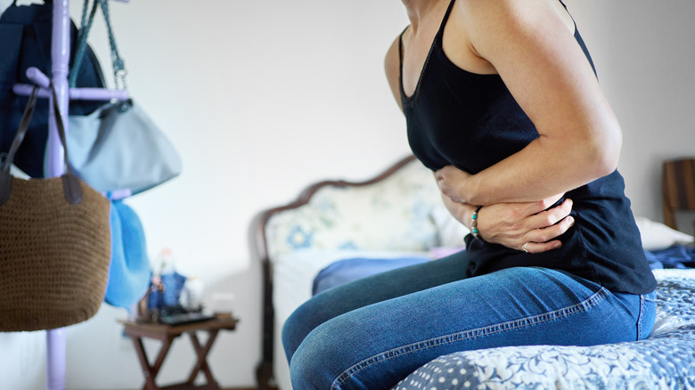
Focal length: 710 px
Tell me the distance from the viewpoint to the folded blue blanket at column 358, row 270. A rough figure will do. 1.9 metres
